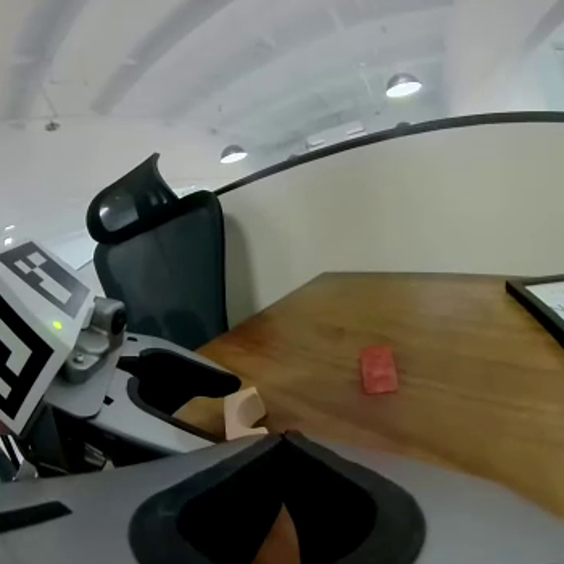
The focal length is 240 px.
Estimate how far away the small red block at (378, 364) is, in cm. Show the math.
True size ≈ 4.2 cm
Edge pixels: (376, 345), (381, 391)
Size in pixels = √((381 − 376)² + (391 − 345)²) = 46 px
Distance from the camera = focal length × true size ÷ size in pixels = 240 × 4.2 ÷ 46 = 21.9 cm
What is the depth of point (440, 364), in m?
0.206
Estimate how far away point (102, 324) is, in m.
0.135
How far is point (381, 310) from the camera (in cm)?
33.7
